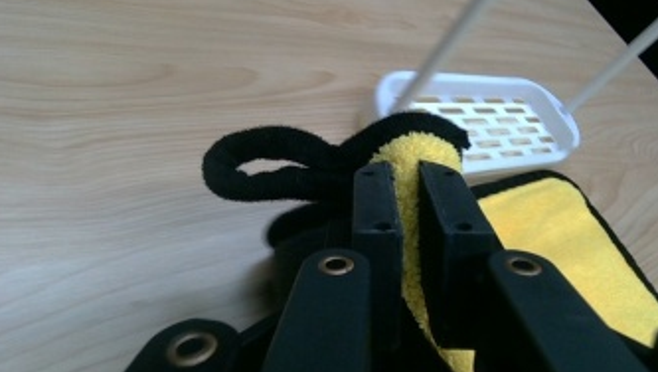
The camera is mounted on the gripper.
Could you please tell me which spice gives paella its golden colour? Saffron
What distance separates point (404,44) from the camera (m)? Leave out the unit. 0.307
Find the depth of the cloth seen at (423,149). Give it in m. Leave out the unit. 0.097
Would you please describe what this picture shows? A black gripper pinches a yellow and black cloth above a light wood-grain surface, with a white slotted basket behind it.
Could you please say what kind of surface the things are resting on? They are on a light surface with a wood-grain pattern.
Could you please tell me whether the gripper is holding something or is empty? Holding something
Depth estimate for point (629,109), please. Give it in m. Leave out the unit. 0.401
